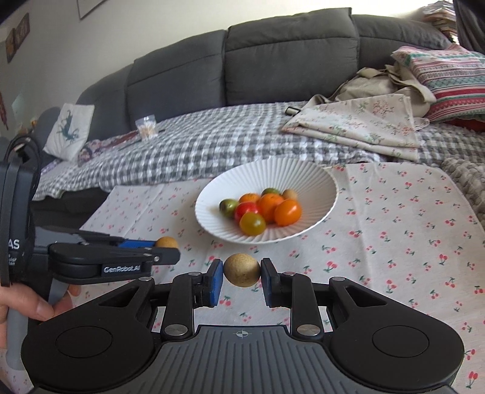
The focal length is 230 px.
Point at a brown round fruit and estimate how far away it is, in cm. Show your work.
Position in the image: (241, 270)
Opposite edges: (241, 253), (241, 287)
Size in pixels = 287 - 253 = 34 px
Real size ≈ 2.0 cm
Distance from the camera = focal length × real size / size in pixels = 230 × 2.0 / 34 = 13.5 cm
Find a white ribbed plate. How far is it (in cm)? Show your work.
Position in the image: (315, 186)
Opposite edges: (196, 217), (337, 185)
Size in pixels = √((337 - 196)² + (217 - 185)²) = 145 px
Real size ≈ 20.7 cm
Distance from the camera = focal length × real size / size in pixels = 230 × 20.7 / 145 = 32.8 cm
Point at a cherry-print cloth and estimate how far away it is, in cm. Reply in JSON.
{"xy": [401, 232], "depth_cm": 25.3}
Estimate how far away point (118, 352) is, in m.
0.043
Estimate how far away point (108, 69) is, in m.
1.131
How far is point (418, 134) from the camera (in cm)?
36.8
